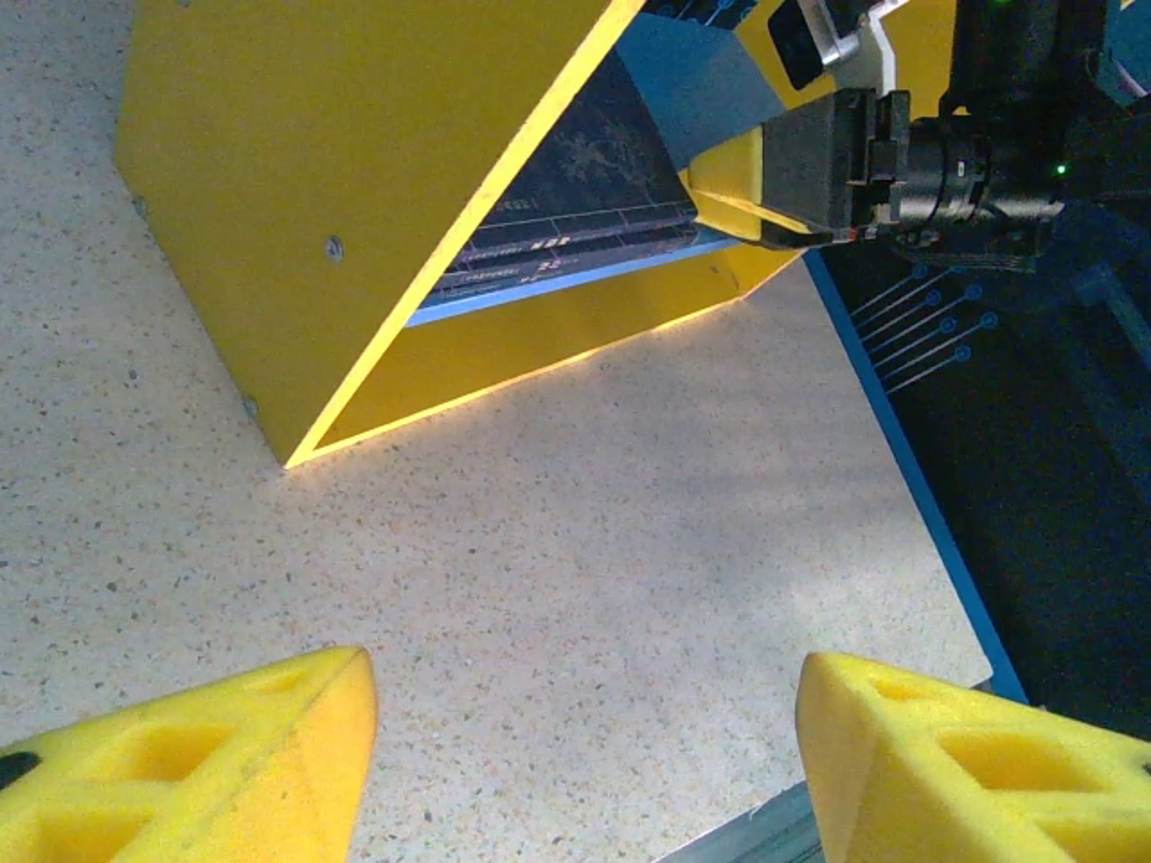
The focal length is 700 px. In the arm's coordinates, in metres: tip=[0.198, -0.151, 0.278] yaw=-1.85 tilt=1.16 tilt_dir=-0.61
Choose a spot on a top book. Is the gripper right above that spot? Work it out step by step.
Top book: at (601, 178)
Going straight down, the gripper lands at: (187, 815)
Error right in the picture: about 0.075 m
Error up in the picture: about 0.262 m
Picture right, in the arm's axes = (cos(yaw), sin(yaw)) = (cos(-1.85), sin(-1.85)) = (-0.276, -0.961)
Picture up, in the arm's axes = (-sin(yaw), cos(yaw)) = (0.961, -0.276)
Move = error right * picture right + error up * picture up = 0.075 * (-0.276, -0.961) + 0.262 * (0.961, -0.276) = (0.231, -0.144) m
Target = tip + move = (0.198, -0.151) + (0.231, -0.144) = (0.429, -0.295) m
Length of the move = sqrt(0.231^2 + (-0.144)^2) = 0.272 m
Lined up (within 0.02 m)? 0.272 >= 0.02, so no
